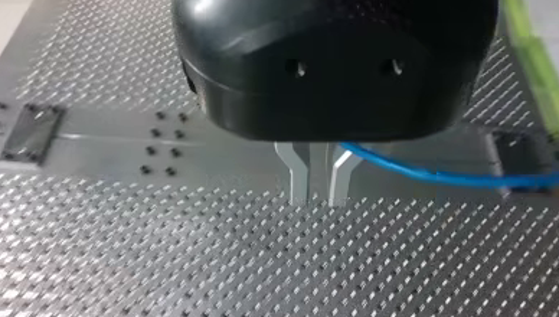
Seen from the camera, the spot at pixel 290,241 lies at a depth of 49.2 cm.
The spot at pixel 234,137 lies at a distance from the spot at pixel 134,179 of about 13.5 cm.
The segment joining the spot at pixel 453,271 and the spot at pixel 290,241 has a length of 18.2 cm.
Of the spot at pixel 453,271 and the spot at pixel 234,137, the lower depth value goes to the spot at pixel 453,271.
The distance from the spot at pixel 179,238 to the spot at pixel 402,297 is 25.1 cm.
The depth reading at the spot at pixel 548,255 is 49.0 cm.
